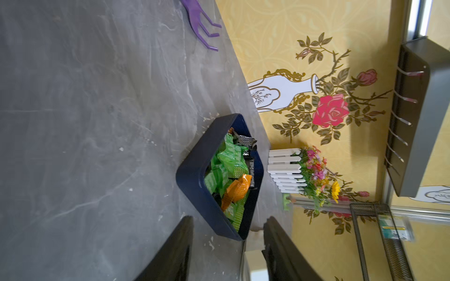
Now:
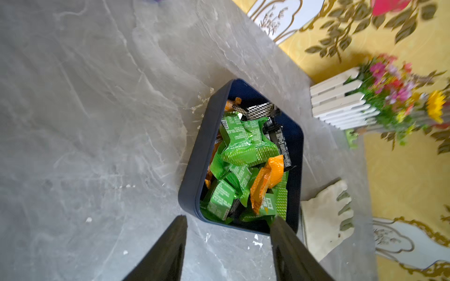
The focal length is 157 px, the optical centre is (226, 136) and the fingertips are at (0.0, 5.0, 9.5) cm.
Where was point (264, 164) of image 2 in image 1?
[237, 178]
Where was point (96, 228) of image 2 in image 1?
[122, 158]
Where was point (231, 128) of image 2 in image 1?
[227, 141]
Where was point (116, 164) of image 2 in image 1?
[152, 123]
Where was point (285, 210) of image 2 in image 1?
[239, 224]
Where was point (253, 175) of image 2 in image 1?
[229, 181]
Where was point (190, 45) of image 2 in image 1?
[215, 81]
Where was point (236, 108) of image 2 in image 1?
[232, 132]
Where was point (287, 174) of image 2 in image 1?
[247, 195]
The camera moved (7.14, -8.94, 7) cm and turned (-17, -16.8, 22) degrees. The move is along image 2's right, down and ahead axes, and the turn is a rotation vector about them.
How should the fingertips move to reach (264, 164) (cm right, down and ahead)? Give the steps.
In image 1: (237, 178)
Lens distortion: small
Without the rotation = (237, 178) rotated by (17, 16.8, -22) degrees = (291, 116)
Disparity in y = 116 - 164 = -48 px
Pixels from centre = 116 - 136 = -20 px
Depth = (focal length * move down - pixels from centre * move ahead) / disparity = (157 * (-8.94) - (-20) * 7) / (-48) = (-1403.58 - (-140)) / (-48) = -1263.58 / (-48) = 26.3 cm
Right of the camera ~ 6.4 cm
Down from the camera ~ 4.4 cm
From the fingertips = (right, down, depth) - fingertips = (6.4, 4.4, 26.3) - (0.0, 5.0, 9.5) = (6.4, -0.6, 16.8) cm
Between the fingers? no
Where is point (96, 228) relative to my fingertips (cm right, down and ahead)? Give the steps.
In image 1: (122, 158)
Lens distortion: small
Without the rotation = (122, 158) rotated by (17, 16.8, -22) degrees = (185, 136)
Disparity in y = 136 - 228 = -92 px
Pixels from centre = 136 - 136 = 0 px
Depth = (focal length * move down - pixels from centre * move ahead) / disparity = (157 * (-8.94) - 0 * 7) / (-92) = (-1403.58 - 0) / (-92) = -1403.58 / (-92) = 15.3 cm
Right of the camera ~ -12.7 cm
Down from the camera ~ 8.5 cm
From the fingertips = (right, down, depth) - fingertips = (-12.7, 8.5, 15.3) - (0.0, 5.0, 9.5) = (-12.7, 3.5, 5.8) cm
Between the fingers? no
